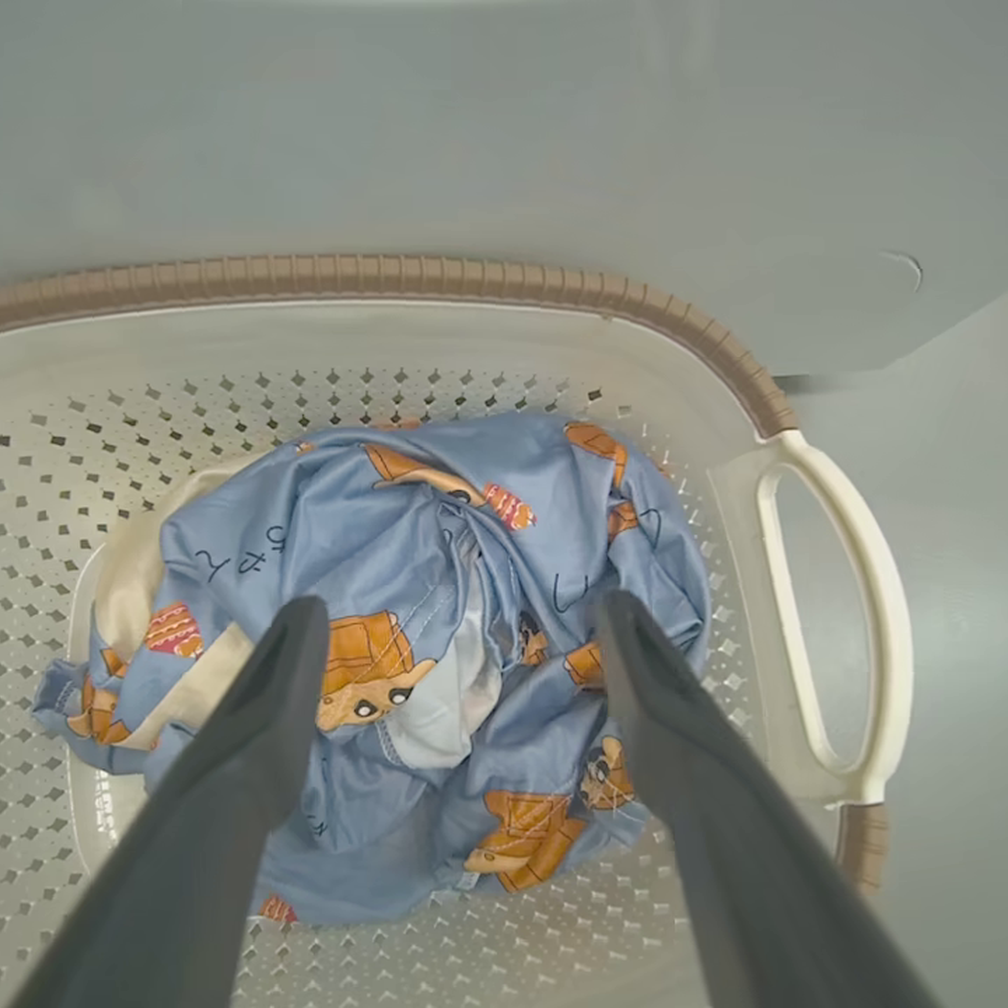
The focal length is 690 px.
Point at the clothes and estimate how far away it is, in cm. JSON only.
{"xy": [408, 518], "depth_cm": 24.1}
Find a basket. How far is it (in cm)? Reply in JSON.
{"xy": [283, 275], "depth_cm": 20.2}
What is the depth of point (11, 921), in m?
0.223
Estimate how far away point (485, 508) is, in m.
0.244
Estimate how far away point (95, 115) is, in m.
0.137
